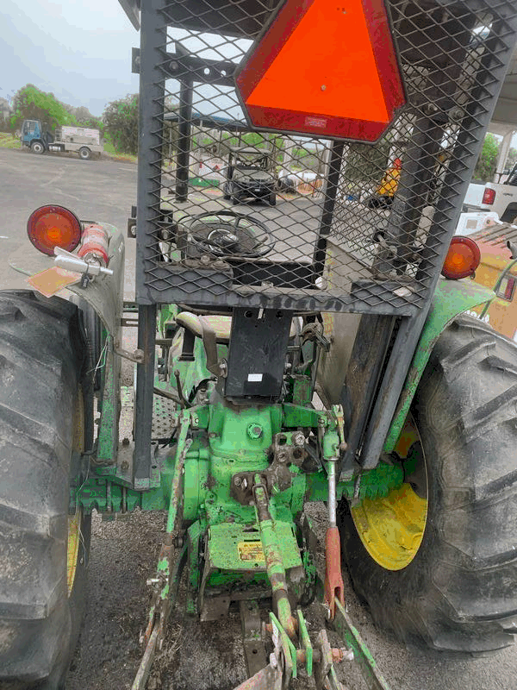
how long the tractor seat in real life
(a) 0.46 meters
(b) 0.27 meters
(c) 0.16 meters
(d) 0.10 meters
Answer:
(a) 0.46 meters
